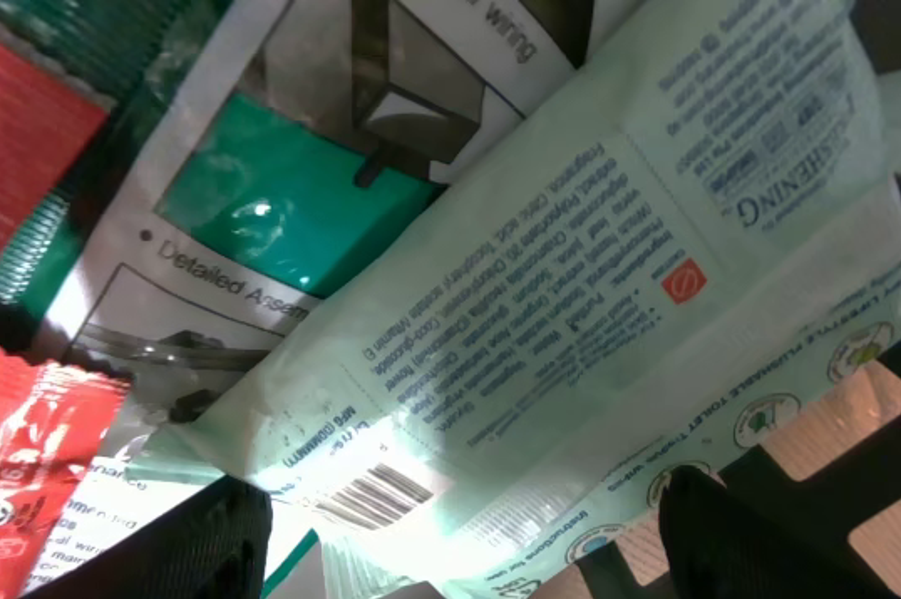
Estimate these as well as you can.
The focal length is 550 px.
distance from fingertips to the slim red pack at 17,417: 6.7 cm
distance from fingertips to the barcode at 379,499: 1.8 cm
